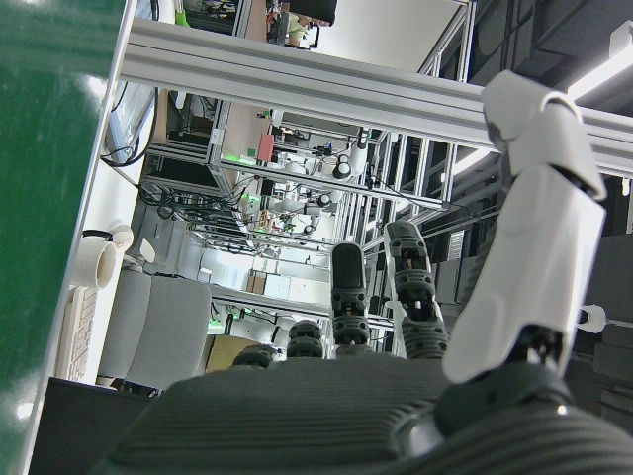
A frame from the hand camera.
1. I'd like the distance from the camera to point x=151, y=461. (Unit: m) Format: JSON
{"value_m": 0.083}
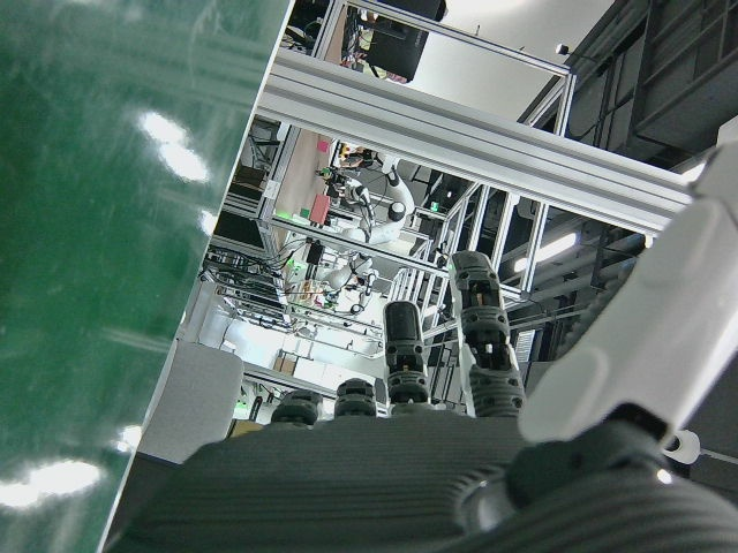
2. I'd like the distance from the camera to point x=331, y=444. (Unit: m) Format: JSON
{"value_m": 0.101}
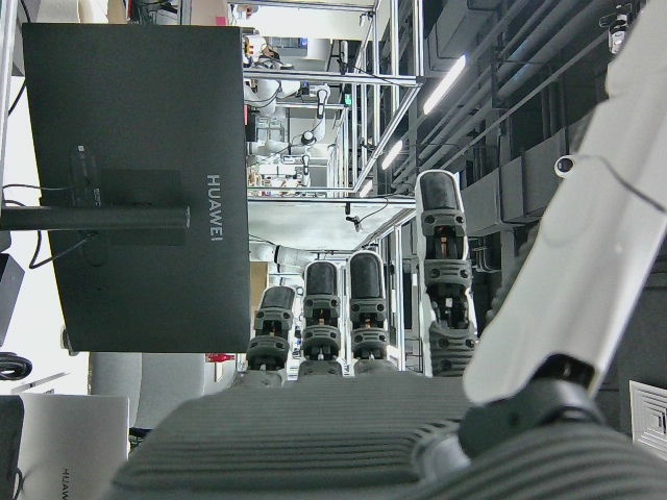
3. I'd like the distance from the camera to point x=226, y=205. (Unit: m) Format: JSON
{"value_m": 0.765}
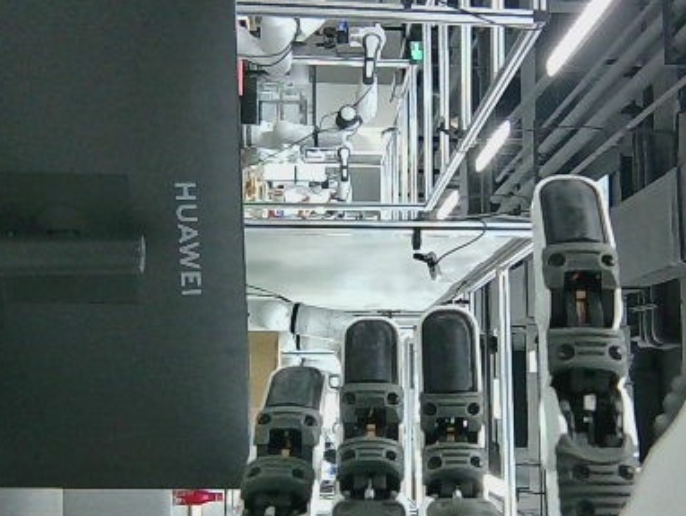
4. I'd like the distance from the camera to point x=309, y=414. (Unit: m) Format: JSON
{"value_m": 0.217}
